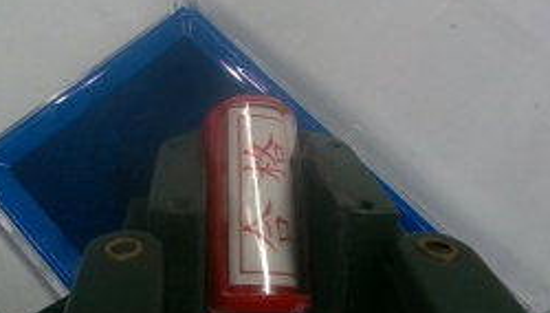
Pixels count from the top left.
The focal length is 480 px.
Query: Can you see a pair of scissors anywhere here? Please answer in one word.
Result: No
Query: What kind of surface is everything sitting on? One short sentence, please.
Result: It is a plain, pale grey or white surface.
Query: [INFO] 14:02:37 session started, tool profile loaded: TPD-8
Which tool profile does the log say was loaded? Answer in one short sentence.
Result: The log says tool profile TPD-8 was loaded.
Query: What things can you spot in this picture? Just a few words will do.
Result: Blue box, red cylinder with a white label, dark gripper jaws
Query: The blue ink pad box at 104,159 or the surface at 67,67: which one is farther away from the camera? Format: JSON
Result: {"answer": "surface at 67,67"}
